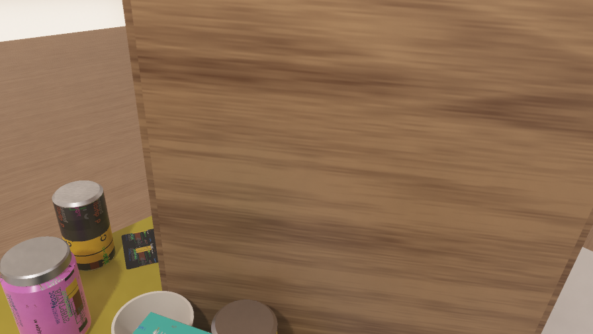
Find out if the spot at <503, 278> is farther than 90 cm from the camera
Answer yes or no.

no

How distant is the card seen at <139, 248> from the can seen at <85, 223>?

I'd say 11 cm.

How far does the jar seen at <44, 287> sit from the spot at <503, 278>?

Best guess: 48 cm.

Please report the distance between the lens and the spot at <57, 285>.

Looks like 50 cm.

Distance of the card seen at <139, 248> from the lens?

Looks like 71 cm.

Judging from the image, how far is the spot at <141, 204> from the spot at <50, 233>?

About 38 cm, straight-line.

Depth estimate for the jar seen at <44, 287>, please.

Its depth is about 49 cm.

